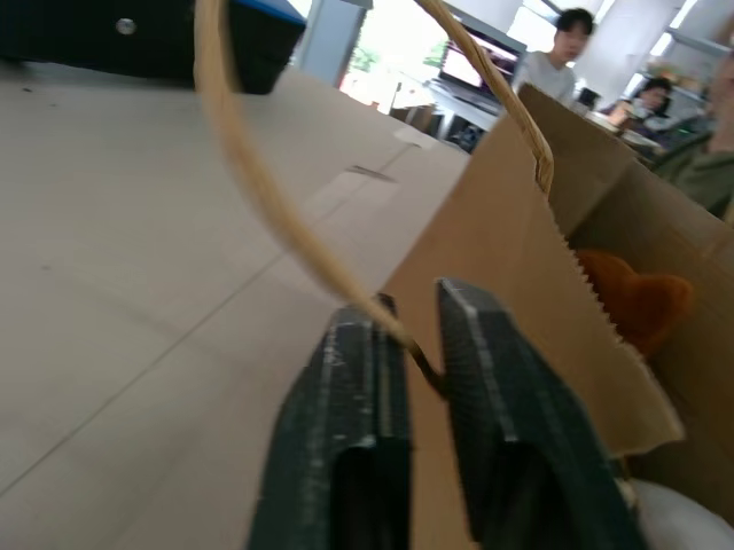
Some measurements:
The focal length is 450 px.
### At what distance from the camera does point (364, 320) appear? Reply in plain English.
It's 79 millimetres away.

### At what distance from the camera does point (234, 390) appear? Reply in plain English.
It's 218 millimetres away.

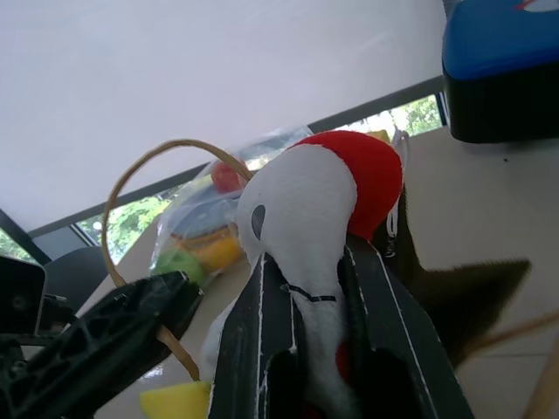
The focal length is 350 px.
### At what distance from the camera does point (24, 309) appear? Reply in plain English.
It's 171 millimetres away.

### At what distance from the camera does point (118, 311) appear? Reply in plain English.
It's 122 millimetres away.

